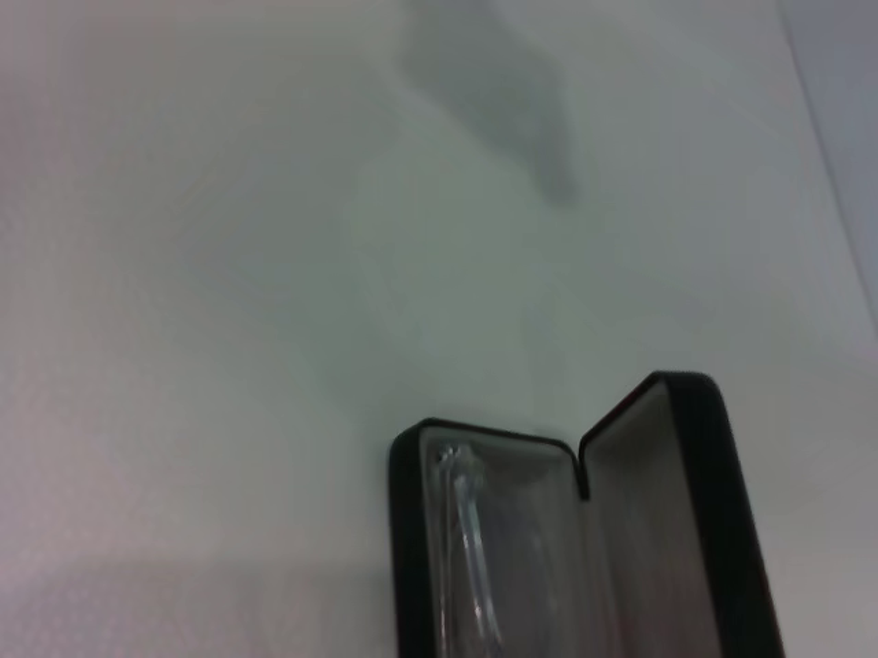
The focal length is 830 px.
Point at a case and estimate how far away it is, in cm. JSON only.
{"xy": [538, 549], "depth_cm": 23.8}
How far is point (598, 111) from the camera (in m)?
0.380
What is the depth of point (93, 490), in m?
0.177
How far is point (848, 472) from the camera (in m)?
0.400
